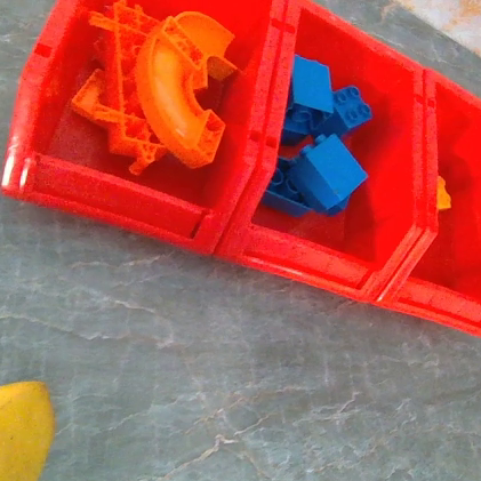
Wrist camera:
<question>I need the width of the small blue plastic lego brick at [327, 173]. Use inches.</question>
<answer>1.7 inches</answer>
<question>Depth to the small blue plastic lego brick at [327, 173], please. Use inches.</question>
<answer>11.6 inches</answer>
